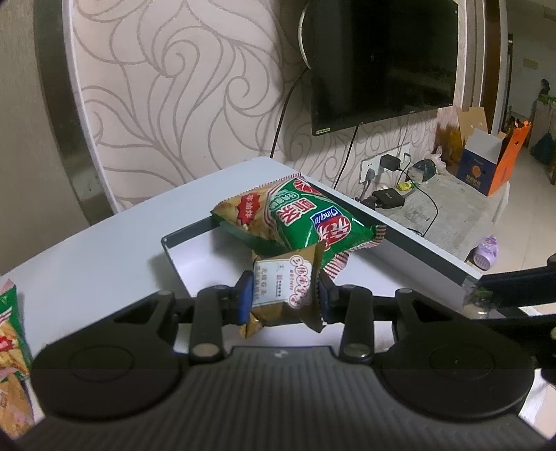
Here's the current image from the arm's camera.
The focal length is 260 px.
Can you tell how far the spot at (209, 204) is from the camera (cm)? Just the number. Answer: 33.9
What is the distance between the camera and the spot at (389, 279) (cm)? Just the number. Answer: 21.4
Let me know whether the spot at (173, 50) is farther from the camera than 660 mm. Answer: no
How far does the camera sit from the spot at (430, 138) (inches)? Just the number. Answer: 43.2
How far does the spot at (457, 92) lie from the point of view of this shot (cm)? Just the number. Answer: 113.8
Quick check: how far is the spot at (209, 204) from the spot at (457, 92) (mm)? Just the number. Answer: 1563
